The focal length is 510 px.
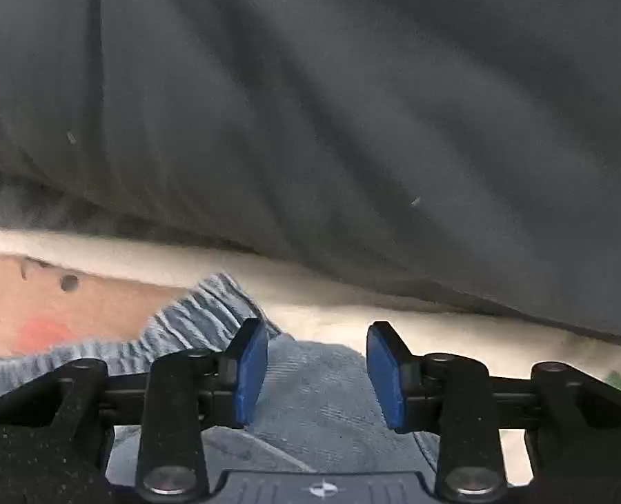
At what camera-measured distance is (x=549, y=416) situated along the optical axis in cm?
7.5

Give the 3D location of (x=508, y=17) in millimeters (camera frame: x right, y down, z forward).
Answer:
(50, -58, 112)

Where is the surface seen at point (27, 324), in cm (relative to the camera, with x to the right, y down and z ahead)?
(-13.9, 3.8, 22.4)

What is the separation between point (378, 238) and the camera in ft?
0.620

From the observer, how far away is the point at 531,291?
0.571ft

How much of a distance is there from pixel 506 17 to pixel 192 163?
13.1cm

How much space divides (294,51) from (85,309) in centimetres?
15.7

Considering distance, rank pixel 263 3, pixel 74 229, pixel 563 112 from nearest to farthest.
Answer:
pixel 563 112 < pixel 263 3 < pixel 74 229

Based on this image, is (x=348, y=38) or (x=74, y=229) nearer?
(x=348, y=38)

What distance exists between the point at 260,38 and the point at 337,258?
90 millimetres

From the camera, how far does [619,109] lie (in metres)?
0.113

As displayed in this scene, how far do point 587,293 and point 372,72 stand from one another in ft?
0.348

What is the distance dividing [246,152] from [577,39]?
120 millimetres

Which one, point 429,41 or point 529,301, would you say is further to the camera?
point 529,301

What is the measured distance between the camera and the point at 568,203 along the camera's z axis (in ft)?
0.461

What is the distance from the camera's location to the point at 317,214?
192mm

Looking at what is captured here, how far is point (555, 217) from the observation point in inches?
5.77

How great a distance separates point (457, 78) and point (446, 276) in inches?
3.20

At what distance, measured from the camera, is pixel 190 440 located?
69 millimetres

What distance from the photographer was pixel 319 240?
19.9cm

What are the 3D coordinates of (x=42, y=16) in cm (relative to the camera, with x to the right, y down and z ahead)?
(-11.0, -9.2, 17.1)

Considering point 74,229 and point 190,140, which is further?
point 74,229

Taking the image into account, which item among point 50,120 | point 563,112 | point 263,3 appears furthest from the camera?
point 50,120
